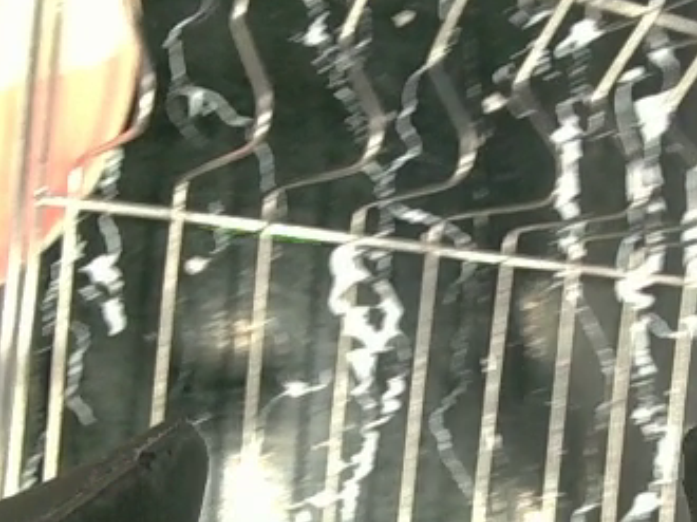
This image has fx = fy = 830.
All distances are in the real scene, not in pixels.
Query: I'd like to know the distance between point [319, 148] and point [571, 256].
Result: 11.6 centimeters
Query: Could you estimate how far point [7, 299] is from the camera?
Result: 28.3 centimeters
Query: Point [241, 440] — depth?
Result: 30.2 centimeters
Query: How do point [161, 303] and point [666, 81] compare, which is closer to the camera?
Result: Point [161, 303]
